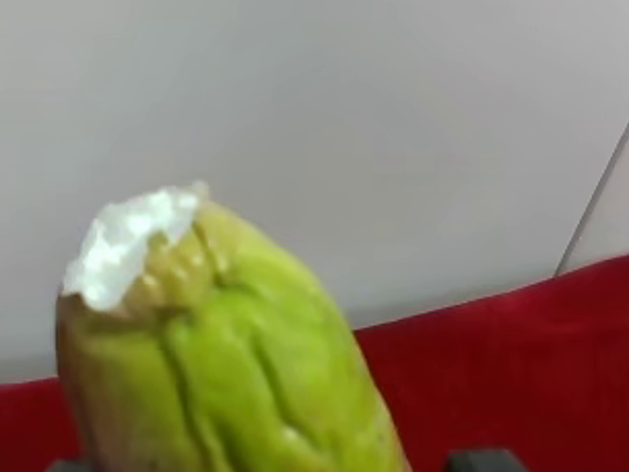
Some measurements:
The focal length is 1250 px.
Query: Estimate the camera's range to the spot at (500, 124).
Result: 0.499 meters.
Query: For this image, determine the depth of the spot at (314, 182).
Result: 0.489 meters.
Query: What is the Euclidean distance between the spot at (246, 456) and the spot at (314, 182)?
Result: 0.394 meters.
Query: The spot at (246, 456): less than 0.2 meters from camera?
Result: Yes.
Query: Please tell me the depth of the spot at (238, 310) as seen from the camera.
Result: 0.102 meters.
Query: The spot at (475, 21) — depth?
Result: 0.458 meters.
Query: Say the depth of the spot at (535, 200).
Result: 0.538 meters.
